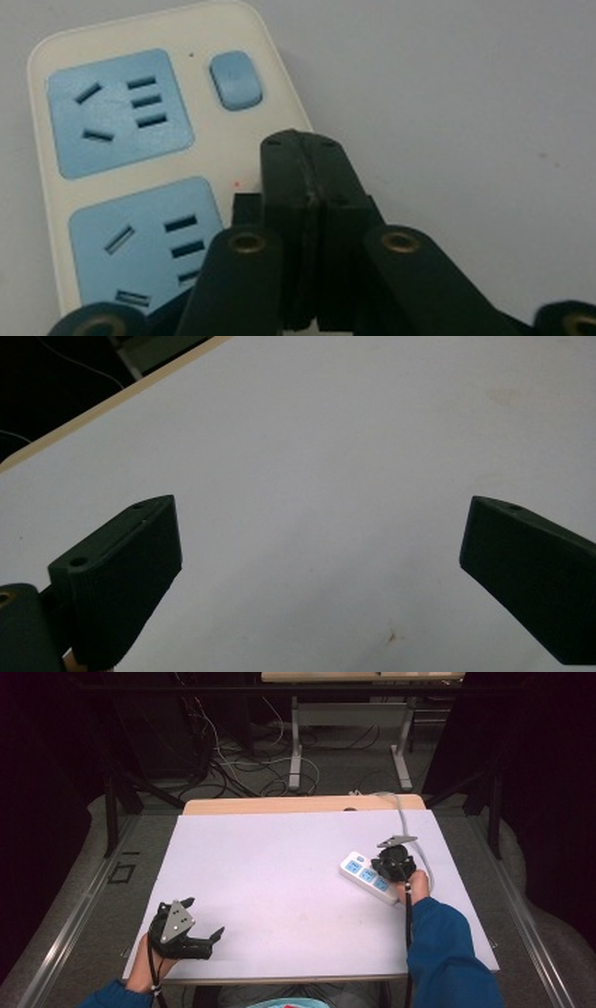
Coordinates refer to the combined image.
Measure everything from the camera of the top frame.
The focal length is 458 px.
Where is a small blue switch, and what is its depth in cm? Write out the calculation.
Pixel: (235, 80)
Opposite edges: (215, 87), (256, 74)
Apparent size = √((256 − 215)² + (87 − 74)²) = 43 px
Physical size ≈ 1.2 cm
Depth = focal length × physical size / apparent size = 458 × 1.2 / 43 = 12.8 cm
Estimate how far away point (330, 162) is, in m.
0.089
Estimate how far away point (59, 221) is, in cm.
10.7
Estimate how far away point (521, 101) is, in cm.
16.8
